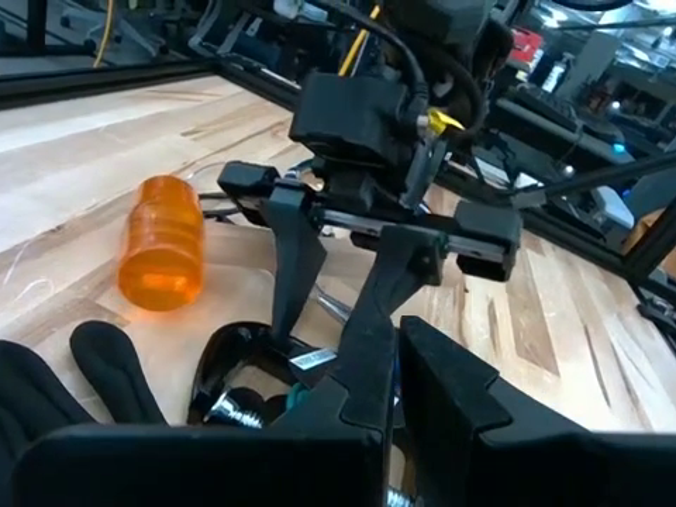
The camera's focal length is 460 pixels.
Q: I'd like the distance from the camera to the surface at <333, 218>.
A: 27.7 centimeters
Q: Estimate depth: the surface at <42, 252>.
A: 28.0 centimeters
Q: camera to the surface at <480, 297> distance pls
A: 46.0 centimeters
